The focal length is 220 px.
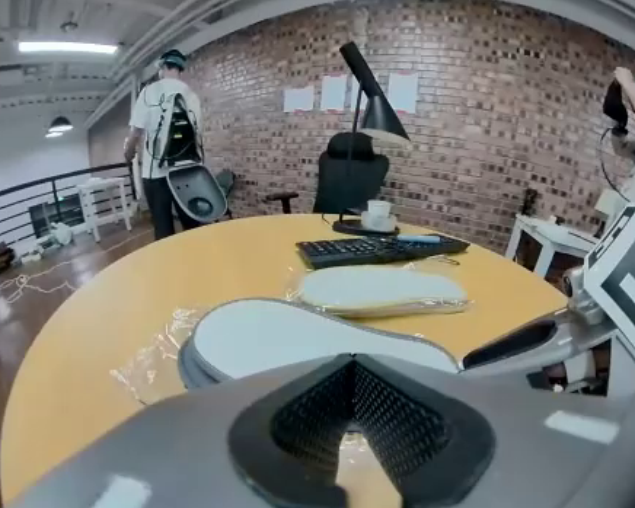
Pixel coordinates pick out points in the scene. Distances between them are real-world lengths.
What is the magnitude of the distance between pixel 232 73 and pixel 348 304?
2775 millimetres

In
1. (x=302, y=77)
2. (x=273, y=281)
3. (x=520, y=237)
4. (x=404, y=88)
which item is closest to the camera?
(x=273, y=281)

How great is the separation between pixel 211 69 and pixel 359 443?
127.88 inches

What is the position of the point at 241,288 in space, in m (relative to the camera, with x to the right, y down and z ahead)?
(-0.127, 0.058, 0.359)

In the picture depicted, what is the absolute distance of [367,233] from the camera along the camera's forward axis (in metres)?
0.607

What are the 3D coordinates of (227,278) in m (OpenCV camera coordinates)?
(-0.162, 0.045, 0.389)

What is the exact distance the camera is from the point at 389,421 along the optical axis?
74 mm

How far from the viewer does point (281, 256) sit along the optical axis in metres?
0.474

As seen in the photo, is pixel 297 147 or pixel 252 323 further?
pixel 297 147

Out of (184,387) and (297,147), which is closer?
(184,387)

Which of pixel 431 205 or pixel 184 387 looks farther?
pixel 431 205

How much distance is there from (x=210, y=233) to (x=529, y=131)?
1954mm

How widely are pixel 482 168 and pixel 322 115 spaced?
1.340 metres

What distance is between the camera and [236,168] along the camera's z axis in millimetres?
2312

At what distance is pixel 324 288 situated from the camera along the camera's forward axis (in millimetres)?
311

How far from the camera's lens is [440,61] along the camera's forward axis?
110.1cm

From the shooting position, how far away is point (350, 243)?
488 millimetres

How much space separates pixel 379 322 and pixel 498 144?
1.675m

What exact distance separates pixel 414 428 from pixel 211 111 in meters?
3.044

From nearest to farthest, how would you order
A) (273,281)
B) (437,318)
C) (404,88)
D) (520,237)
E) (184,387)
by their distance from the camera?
(184,387)
(437,318)
(273,281)
(520,237)
(404,88)

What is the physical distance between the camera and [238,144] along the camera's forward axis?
2198 mm

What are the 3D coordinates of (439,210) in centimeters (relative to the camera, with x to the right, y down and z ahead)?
(92.4, -33.8, 150.1)

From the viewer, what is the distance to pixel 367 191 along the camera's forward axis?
1.334 m
